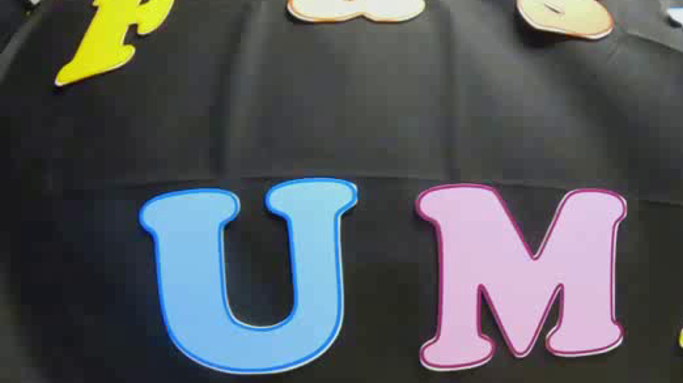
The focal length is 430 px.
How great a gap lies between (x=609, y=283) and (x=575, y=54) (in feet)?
1.560

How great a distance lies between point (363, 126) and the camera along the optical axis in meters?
0.638

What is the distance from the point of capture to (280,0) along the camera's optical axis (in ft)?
2.335

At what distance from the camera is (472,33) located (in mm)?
685

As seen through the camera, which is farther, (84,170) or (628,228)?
(84,170)

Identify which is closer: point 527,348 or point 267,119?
point 527,348

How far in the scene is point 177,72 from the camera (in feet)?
2.233

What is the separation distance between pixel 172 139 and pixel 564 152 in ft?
2.044

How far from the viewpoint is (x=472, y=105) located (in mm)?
638

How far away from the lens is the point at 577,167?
0.591m

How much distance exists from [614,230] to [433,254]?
298 mm

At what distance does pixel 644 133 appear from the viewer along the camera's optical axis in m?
0.599

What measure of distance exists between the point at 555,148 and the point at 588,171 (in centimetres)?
6.8

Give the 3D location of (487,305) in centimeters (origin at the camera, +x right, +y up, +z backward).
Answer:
(21.3, -18.4, -56.2)

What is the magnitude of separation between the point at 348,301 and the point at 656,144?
2.014 feet

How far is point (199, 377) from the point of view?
584 mm

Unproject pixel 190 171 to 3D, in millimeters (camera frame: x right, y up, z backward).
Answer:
(-237, 47, -636)

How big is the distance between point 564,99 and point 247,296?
619 millimetres

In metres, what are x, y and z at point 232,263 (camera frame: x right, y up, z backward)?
(-0.163, -0.112, -0.599)

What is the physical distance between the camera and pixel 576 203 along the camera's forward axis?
1.882 ft

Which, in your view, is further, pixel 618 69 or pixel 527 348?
pixel 618 69
